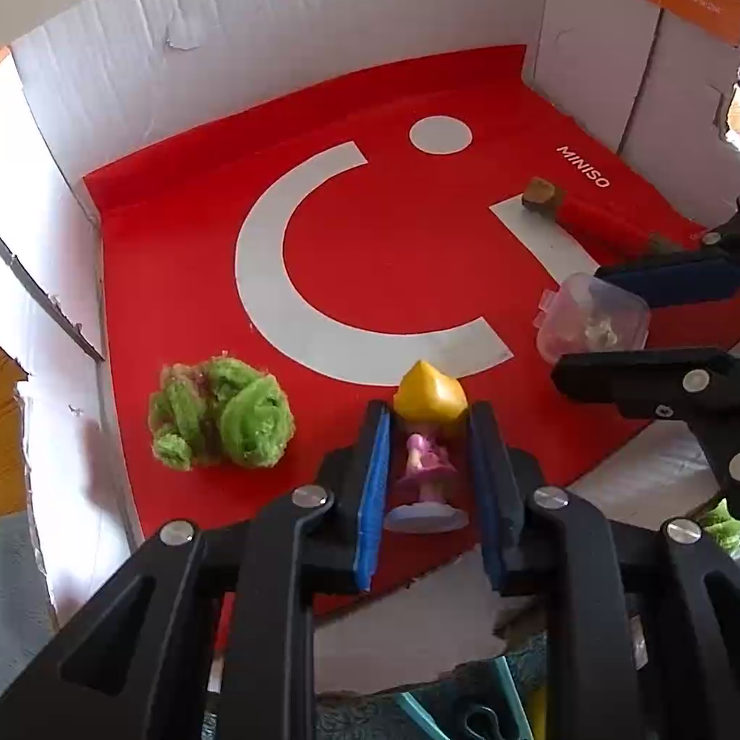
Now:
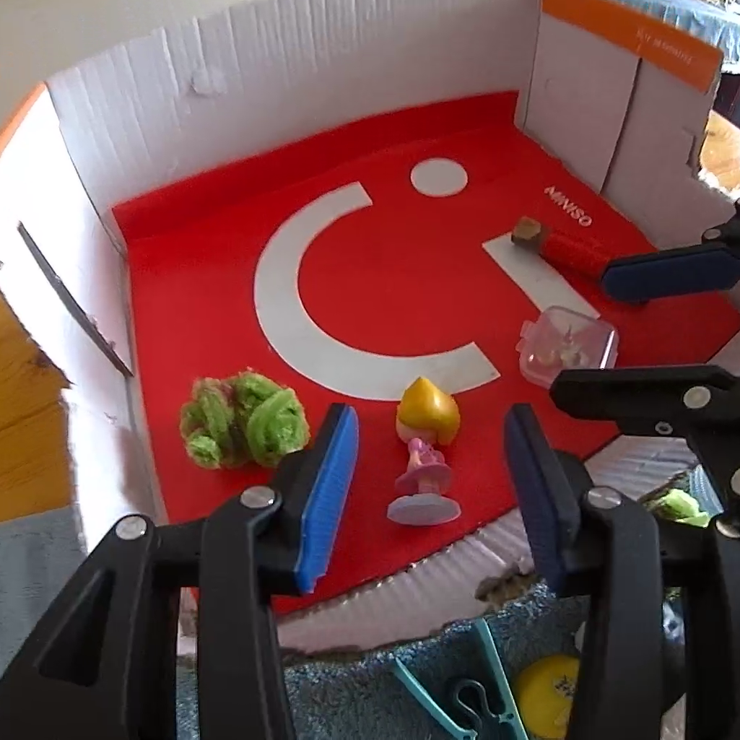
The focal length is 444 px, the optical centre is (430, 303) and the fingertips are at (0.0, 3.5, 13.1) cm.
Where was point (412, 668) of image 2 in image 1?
[415, 693]
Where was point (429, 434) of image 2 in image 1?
[431, 427]
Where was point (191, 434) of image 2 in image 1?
[159, 430]
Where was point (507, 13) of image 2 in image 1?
out of view
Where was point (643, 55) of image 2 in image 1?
[665, 6]
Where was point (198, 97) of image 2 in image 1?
[175, 52]
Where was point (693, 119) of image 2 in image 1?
[721, 75]
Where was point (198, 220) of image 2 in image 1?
[177, 187]
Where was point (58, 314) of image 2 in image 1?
[15, 296]
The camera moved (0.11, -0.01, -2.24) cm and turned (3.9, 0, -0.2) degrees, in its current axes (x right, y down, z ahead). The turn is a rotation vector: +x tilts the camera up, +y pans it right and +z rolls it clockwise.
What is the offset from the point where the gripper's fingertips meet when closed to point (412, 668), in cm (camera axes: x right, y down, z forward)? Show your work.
Same point in image 1: (415, 693)
Lens distortion: too large to triangulate
Depth by eye ~ 10.1 cm
Right of the camera ~ -0.6 cm
Down from the camera ~ 11.1 cm
From the fingertips = (right, down, depth) - fingertips = (-0.6, 11.1, 10.1) - (0.0, 3.5, 13.1) = (-0.6, 7.6, -3.0) cm
Between the fingers? no
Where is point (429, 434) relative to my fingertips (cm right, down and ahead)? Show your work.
Same point in image 1: (431, 427)
Lens distortion: small
With the camera's turn undone = (431, 427) rotated by (-3.9, 0, 0.2) degrees = (431, 460)
Shift in y = 460 - 434 = 26 px
Pixels from centre = 460 - 303 = 157 px
Depth = (focal length * move down - pixels from centre * move ahead) / shift = (444 * (-0.01) - 157 * (-2.24)) / 26 = (-4.44 - (-351.68)) / 26 = 347.24 / 26 = 13.4 cm
Right of the camera = (x - centre x) * depth / focal length = (429 - 430) * 13.4 / 444 = 0.0 cm
Down from the camera = (y - centre y) * depth / focal length = (434 - 303) * 13.4 / 444 = 4.0 cm
From the fingertips = (right, down, depth) - fingertips = (0.0, 4.0, 13.4) - (0.0, 3.5, 13.1) = (0.0, 0.5, 0.3) cm
Between the fingers? yes
